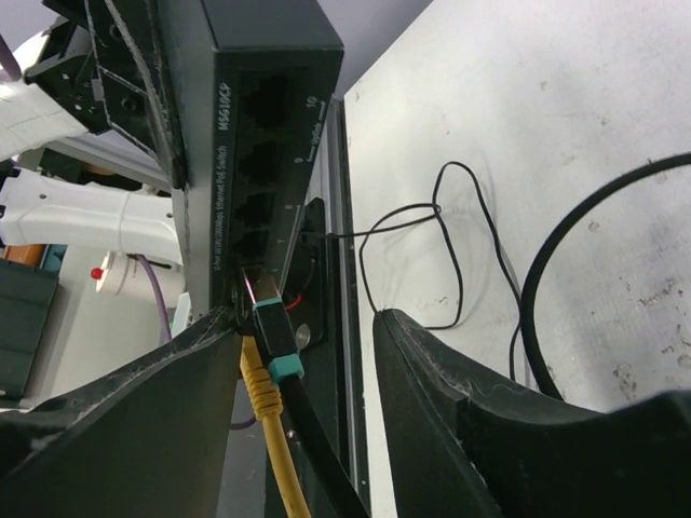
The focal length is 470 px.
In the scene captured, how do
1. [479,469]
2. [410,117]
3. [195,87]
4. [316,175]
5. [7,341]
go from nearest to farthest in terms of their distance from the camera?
1. [479,469]
2. [195,87]
3. [410,117]
4. [316,175]
5. [7,341]

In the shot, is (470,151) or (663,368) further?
(470,151)

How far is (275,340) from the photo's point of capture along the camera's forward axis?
4.83 inches

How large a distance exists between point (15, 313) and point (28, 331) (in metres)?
0.10

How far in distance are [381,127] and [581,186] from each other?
27.9cm

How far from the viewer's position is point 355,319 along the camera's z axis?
493 mm

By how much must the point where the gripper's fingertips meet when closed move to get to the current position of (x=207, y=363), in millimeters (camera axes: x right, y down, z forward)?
(-18, 5, -45)

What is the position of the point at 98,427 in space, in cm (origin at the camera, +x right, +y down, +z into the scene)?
(-2.9, 2.0, 5.2)

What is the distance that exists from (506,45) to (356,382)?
0.34 m

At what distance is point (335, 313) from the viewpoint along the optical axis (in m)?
0.51

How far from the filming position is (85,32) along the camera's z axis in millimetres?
283

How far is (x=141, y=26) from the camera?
15.9cm

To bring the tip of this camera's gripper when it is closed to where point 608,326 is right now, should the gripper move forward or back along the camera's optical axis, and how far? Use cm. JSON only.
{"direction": "forward", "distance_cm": 14.5}

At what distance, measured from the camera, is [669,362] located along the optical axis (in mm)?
264

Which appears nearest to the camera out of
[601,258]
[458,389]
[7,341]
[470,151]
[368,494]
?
[458,389]

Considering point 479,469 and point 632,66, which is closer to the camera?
point 479,469

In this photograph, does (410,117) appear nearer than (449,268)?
No

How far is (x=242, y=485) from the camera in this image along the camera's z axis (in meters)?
0.56

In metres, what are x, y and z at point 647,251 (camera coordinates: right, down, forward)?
(0.180, -0.004, 0.290)

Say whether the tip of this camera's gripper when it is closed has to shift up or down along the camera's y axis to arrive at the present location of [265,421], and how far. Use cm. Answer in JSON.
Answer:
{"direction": "down", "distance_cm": 3.2}

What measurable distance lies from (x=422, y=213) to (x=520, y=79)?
143 mm

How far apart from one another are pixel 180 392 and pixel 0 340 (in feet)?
8.06

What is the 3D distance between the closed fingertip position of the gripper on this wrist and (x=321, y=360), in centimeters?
37.3

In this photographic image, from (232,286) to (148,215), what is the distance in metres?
0.37

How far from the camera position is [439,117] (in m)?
0.48

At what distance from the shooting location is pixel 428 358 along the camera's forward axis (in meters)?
0.10

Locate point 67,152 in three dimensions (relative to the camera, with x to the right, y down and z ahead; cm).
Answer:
(-44.0, -16.9, 71.0)
